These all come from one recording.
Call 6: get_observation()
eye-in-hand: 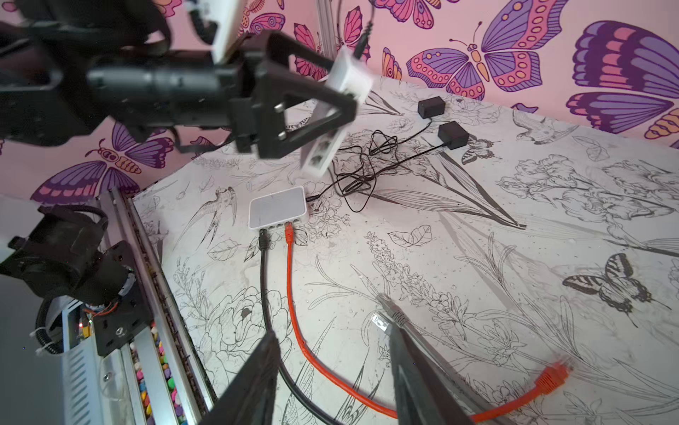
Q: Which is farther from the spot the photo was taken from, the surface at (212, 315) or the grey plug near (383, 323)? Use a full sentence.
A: Depth comparison of the surface at (212, 315) and the grey plug near (383, 323): the farther is the surface at (212, 315).
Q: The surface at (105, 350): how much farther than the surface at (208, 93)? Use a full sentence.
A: Along the optical axis, the surface at (105, 350) is offset behind the surface at (208, 93) by 14.1 cm.
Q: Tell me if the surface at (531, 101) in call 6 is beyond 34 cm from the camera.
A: yes
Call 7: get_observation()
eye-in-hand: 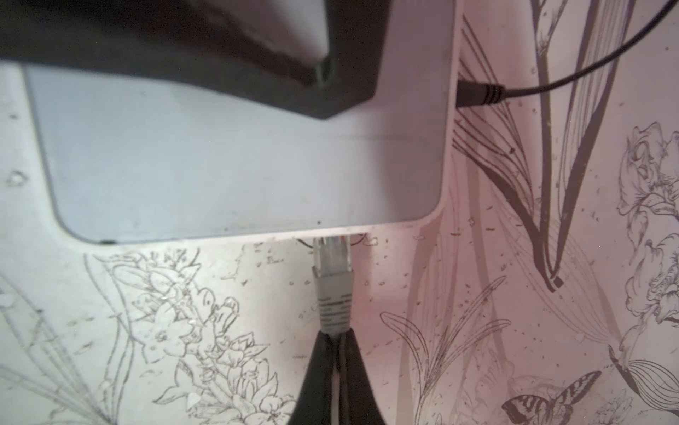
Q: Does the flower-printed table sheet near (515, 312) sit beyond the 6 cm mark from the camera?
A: yes
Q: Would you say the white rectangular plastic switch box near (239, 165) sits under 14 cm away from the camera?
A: yes
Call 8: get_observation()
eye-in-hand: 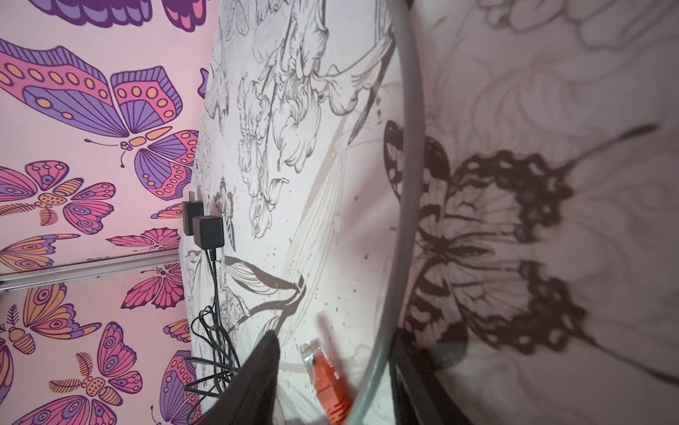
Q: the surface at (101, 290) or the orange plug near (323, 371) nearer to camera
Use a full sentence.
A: Of the surface at (101, 290) and the orange plug near (323, 371), the shallower in depth is the orange plug near (323, 371).
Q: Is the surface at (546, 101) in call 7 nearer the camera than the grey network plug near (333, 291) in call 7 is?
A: no
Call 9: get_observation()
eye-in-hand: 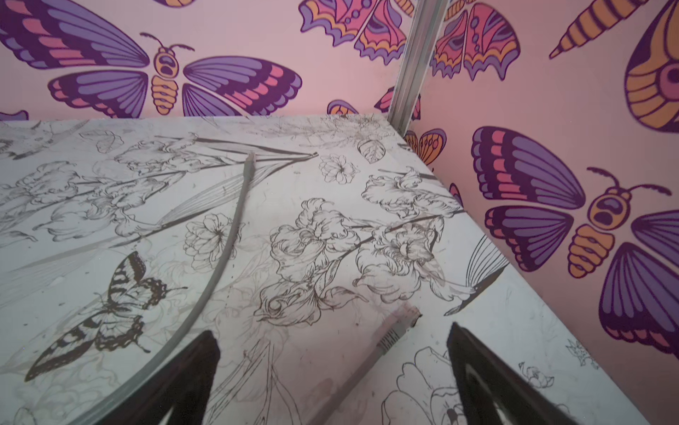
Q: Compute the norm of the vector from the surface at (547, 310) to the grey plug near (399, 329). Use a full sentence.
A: In the real scene, the surface at (547, 310) and the grey plug near (399, 329) are separated by 15.4 cm, point to point.
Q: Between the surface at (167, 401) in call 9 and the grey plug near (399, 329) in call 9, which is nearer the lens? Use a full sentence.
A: Of the grey plug near (399, 329) in call 9 and the surface at (167, 401) in call 9, the one in front from the camera's view is the surface at (167, 401) in call 9.
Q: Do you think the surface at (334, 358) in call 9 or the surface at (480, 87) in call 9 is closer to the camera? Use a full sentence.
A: Checking the surface at (334, 358) in call 9 against the surface at (480, 87) in call 9, the one with less depth is the surface at (334, 358) in call 9.
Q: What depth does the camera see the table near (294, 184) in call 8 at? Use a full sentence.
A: The table near (294, 184) in call 8 appears at a camera distance of 15.4 cm.
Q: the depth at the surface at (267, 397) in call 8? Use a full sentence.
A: The camera sees the surface at (267, 397) in call 8 at a depth of 8.0 cm.
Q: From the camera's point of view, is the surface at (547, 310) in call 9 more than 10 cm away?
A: yes
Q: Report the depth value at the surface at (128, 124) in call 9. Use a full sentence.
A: Looking through the camera, the surface at (128, 124) in call 9 is about 34.7 cm away.
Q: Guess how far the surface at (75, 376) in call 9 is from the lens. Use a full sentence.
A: The estimated depth of the surface at (75, 376) in call 9 from the camera is 15.1 cm.
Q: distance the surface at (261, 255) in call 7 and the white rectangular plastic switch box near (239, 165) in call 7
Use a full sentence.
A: In the real scene, the surface at (261, 255) in call 7 and the white rectangular plastic switch box near (239, 165) in call 7 are separated by 4.3 cm, point to point.
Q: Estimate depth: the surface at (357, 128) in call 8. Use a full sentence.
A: Measured from the camera, the surface at (357, 128) in call 8 is 10.6 cm away.
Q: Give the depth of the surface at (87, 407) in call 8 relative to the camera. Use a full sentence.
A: From the lens, the surface at (87, 407) in call 8 is about 53.2 cm away.
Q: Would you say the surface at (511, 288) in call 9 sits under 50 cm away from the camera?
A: yes
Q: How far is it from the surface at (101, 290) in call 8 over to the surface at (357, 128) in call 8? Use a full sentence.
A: The estimated distance from the surface at (357, 128) in call 8 to the surface at (101, 290) in call 8 is 84.8 cm.
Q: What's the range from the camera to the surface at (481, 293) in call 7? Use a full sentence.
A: Relative to the camera, the surface at (481, 293) in call 7 sits at a depth of 12.7 cm.
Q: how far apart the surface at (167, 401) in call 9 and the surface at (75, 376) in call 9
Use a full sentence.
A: The direct distance between the surface at (167, 401) in call 9 and the surface at (75, 376) in call 9 works out to 15.2 cm.
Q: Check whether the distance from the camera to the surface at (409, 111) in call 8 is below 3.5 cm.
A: no
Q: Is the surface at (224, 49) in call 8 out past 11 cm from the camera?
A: yes
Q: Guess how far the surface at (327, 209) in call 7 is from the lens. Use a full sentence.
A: The surface at (327, 209) in call 7 is at a depth of 6.4 cm.
